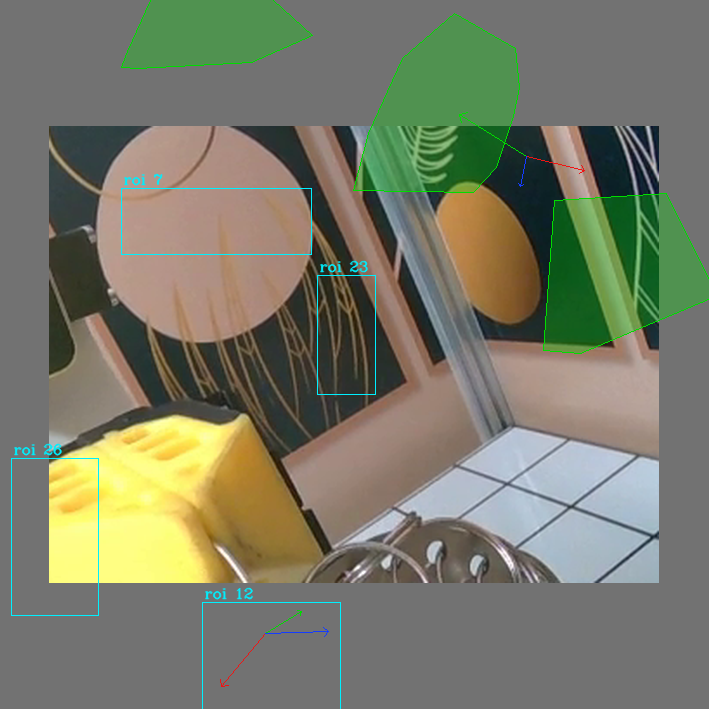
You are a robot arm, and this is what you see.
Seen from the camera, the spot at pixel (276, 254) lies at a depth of 83.1 centimetres.
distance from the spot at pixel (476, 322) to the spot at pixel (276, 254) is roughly 27.7 centimetres
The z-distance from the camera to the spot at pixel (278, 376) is 84.0 centimetres.
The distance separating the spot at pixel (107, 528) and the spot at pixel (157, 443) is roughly 3.7 centimetres.
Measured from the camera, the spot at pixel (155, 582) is 9.9 centimetres away.
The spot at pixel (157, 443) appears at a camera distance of 13.6 centimetres.
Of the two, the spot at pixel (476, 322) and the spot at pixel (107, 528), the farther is the spot at pixel (476, 322).
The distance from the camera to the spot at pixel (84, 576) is 10.1 centimetres.
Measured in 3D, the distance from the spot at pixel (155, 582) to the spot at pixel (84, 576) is 1.3 centimetres.
